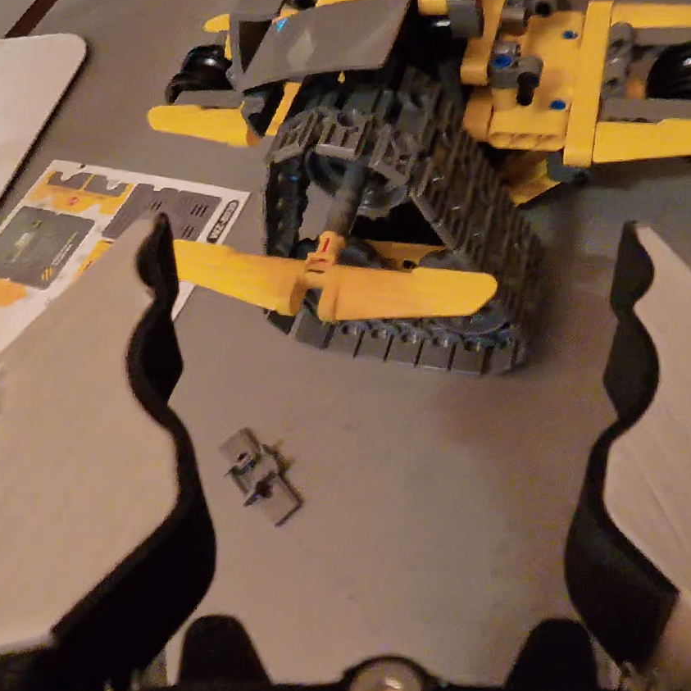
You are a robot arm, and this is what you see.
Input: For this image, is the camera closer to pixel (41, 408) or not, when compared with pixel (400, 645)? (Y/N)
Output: Y
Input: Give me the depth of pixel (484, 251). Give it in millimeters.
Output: 187 mm
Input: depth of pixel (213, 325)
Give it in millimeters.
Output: 279 mm
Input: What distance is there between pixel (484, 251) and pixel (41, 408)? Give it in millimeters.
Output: 131 mm
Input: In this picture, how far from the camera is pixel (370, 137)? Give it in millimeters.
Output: 158 mm
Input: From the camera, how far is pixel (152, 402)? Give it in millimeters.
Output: 90 mm
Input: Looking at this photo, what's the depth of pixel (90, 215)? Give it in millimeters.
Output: 332 mm
